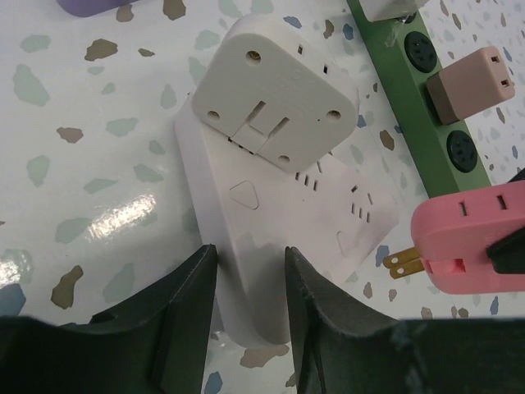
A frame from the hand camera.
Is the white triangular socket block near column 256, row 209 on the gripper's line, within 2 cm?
yep
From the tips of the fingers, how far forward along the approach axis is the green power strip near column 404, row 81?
Projected onto the approach axis, the distance from the fingertips to the green power strip near column 404, row 81 comes to 16.6 cm.
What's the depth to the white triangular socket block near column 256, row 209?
Measured from the camera, the white triangular socket block near column 256, row 209 is 15.3 cm away.
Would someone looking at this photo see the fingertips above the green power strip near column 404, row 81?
Nope.
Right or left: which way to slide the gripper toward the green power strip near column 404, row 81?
For alignment with the green power strip near column 404, row 81, the direction of travel is right.
